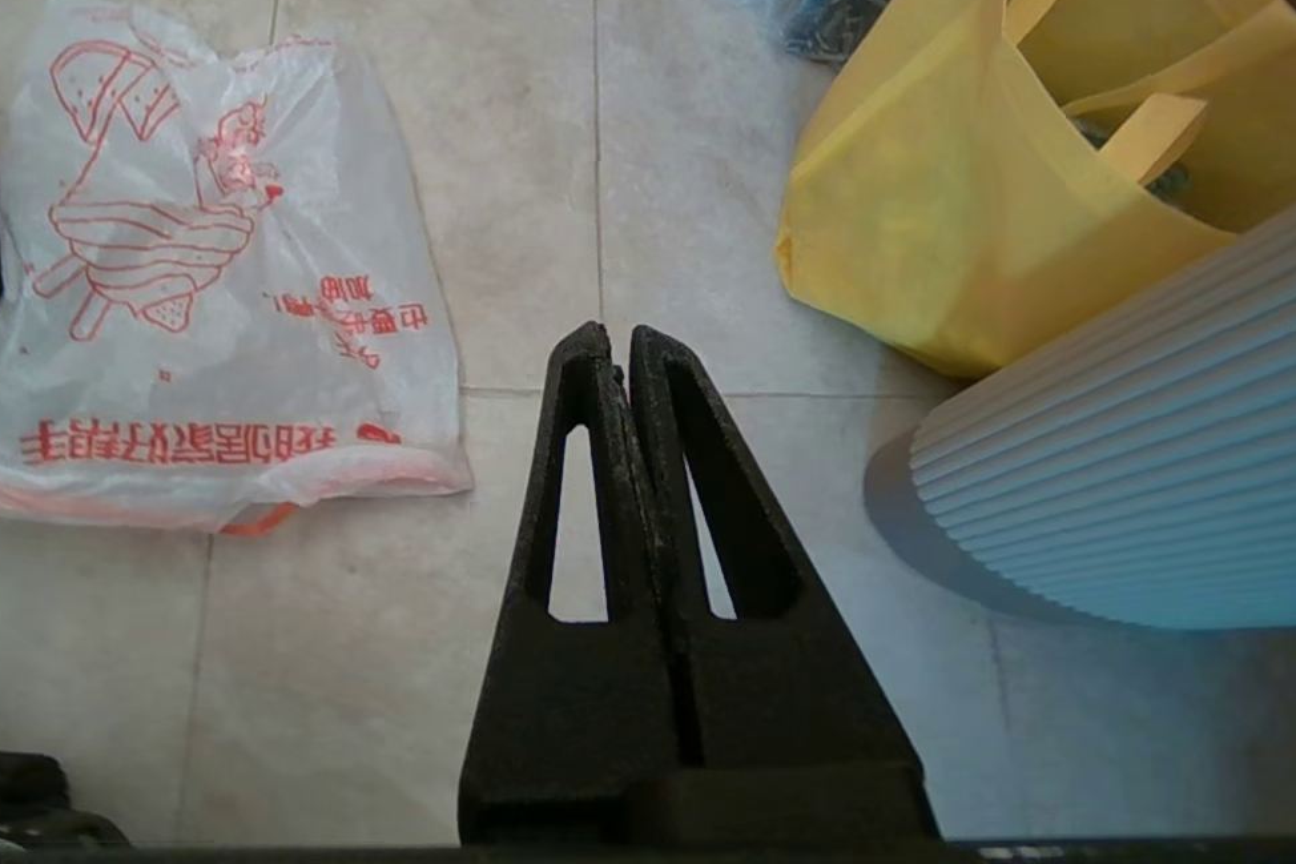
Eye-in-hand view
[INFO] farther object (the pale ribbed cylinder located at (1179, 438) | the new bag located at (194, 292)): the new bag
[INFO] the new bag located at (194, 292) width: 0.317 m
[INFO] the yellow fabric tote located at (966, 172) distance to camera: 0.540 m
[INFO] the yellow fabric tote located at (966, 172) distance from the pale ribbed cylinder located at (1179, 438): 0.226 m
